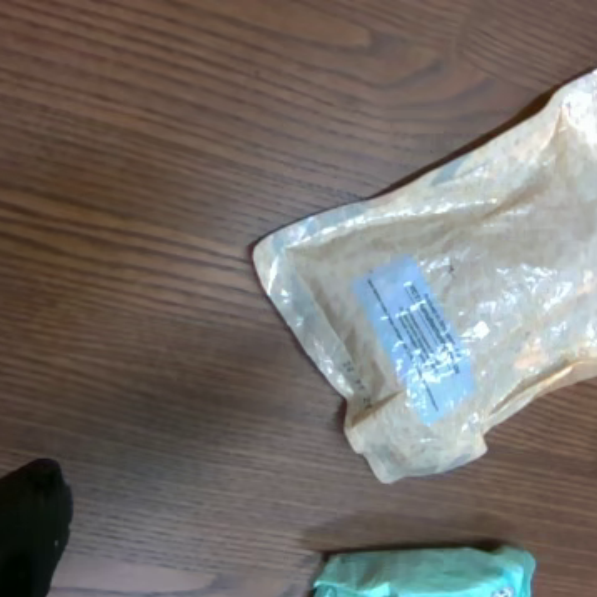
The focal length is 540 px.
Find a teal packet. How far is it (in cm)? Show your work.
Pixel: (454, 574)
Endpoints: (321, 573), (532, 573)
Span in the image = 532 − 321 = 211 px
Actual span ≈ 11.3 cm
Distance from the camera = focal length × actual span ÷ span in the image = 540 × 11.3 ÷ 211 = 28.9 cm
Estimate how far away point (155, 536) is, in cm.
26.3
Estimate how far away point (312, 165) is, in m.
0.270
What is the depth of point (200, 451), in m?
0.266
